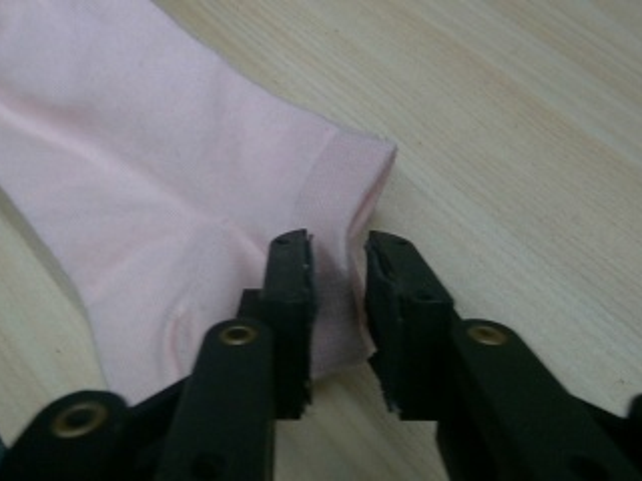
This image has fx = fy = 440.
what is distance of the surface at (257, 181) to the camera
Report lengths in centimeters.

11.2 centimeters.

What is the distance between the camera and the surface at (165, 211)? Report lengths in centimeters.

11.1 centimeters.

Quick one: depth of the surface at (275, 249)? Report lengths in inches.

3.5 inches.

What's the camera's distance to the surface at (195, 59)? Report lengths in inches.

5.1 inches.

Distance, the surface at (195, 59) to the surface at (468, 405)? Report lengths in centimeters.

11.8 centimeters.

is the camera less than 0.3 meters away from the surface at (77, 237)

Yes.

